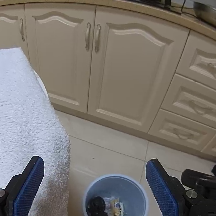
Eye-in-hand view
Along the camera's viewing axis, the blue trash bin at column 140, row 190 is 56.8 cm out.
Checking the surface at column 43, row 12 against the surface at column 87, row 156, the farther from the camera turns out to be the surface at column 87, row 156.
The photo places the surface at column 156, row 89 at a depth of 78.9 cm.
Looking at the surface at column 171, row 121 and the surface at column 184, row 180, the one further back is the surface at column 171, row 121.
